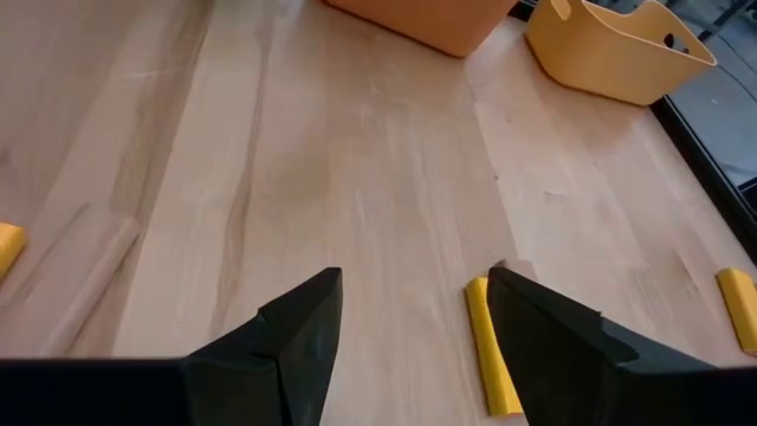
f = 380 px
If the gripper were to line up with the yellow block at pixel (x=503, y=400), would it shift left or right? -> right
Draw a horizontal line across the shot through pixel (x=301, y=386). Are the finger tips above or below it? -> above
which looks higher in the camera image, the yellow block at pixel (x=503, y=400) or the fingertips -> the fingertips
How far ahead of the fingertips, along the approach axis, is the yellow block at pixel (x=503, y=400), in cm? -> 5.6
